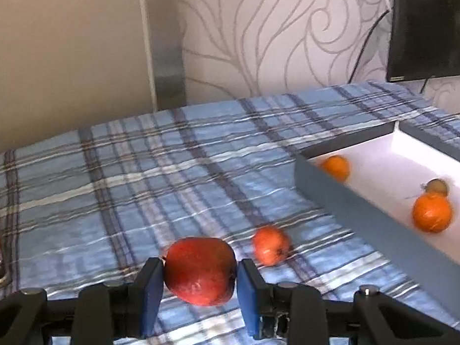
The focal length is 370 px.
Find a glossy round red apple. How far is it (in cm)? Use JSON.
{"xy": [199, 278], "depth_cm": 14.4}
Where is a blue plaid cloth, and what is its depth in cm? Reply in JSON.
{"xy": [112, 168], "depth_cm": 44.4}
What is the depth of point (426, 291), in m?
0.24
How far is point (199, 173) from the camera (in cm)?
42.6
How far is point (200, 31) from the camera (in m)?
0.64
